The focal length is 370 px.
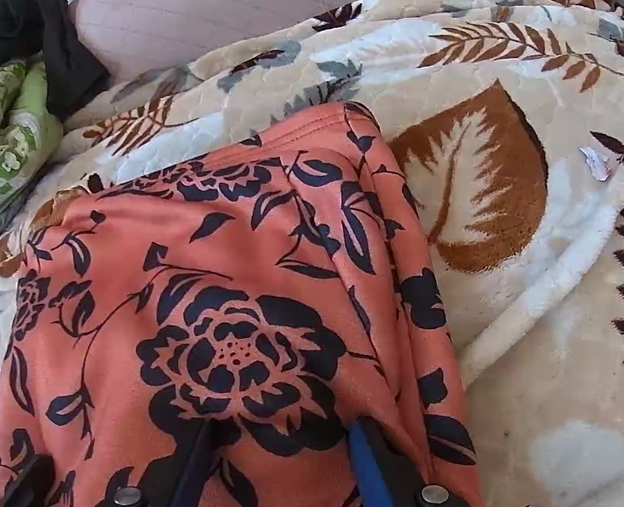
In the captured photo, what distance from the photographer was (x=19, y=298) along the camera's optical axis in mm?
177

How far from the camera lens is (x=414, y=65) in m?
0.270

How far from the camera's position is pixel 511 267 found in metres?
0.157

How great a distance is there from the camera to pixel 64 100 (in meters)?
0.357

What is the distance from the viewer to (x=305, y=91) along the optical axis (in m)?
0.263

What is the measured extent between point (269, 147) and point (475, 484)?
0.637 ft

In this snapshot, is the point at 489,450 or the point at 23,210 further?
the point at 23,210

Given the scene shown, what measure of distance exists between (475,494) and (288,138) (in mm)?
192

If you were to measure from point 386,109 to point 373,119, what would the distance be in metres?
0.048

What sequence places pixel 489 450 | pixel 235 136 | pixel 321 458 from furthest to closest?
pixel 235 136 > pixel 489 450 > pixel 321 458

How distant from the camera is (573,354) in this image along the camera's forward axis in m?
0.125

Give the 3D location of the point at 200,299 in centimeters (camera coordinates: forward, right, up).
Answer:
(13.5, -4.3, -1.7)

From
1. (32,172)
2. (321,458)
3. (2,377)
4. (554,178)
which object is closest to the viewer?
(321,458)

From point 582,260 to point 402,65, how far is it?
0.212 metres

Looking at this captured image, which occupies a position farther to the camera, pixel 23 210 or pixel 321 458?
pixel 23 210

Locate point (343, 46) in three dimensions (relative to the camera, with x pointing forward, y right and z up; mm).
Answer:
(301, 33, 196)

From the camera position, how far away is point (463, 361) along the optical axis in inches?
5.30

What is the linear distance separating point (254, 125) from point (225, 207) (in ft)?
0.376

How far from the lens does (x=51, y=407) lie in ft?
0.410

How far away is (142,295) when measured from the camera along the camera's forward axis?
14.8 cm

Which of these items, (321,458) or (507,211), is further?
(507,211)

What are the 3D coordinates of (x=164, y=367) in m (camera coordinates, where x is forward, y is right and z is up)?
(0.119, -0.053, -0.040)

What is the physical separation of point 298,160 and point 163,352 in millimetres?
109
